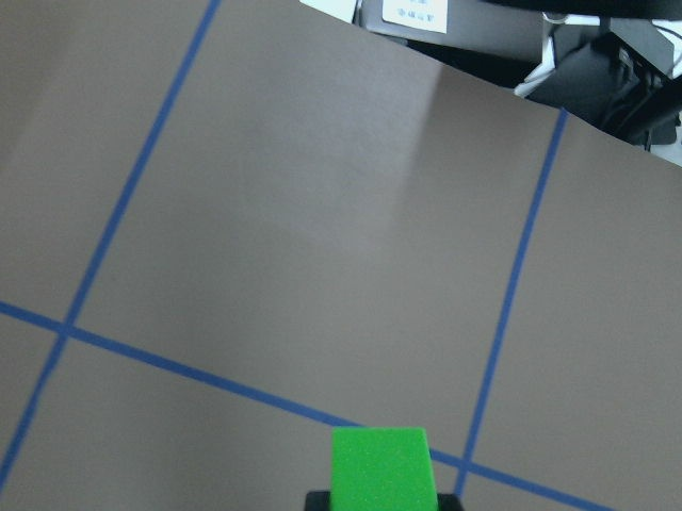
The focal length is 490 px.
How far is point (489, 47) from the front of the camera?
0.604 meters

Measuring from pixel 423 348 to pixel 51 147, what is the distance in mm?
411

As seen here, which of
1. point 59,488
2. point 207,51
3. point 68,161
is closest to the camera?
point 59,488

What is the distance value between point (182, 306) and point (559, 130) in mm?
454

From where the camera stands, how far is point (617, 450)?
51.8 centimetres

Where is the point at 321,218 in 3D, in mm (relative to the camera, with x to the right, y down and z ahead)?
(-21, -36, 502)

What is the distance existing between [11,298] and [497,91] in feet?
1.763

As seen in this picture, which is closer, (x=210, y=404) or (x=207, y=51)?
(x=210, y=404)

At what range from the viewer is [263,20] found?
1.717ft

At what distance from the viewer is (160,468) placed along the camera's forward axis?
1.452 ft

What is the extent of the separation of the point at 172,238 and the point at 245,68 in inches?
7.61

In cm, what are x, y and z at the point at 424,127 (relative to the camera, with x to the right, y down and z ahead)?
(9.0, -13.8, 53.6)

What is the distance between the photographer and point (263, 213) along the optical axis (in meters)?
0.493

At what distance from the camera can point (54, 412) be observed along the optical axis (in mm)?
435

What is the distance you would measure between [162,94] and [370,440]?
442mm

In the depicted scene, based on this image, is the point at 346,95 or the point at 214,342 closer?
the point at 214,342

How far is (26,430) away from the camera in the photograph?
0.429 meters

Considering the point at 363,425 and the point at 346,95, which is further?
the point at 346,95

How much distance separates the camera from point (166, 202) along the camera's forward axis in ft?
1.571

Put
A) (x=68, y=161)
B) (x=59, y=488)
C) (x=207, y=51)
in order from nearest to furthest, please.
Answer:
(x=59, y=488)
(x=68, y=161)
(x=207, y=51)

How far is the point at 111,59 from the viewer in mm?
491

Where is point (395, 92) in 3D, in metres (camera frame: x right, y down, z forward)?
(0.058, -0.176, 0.537)
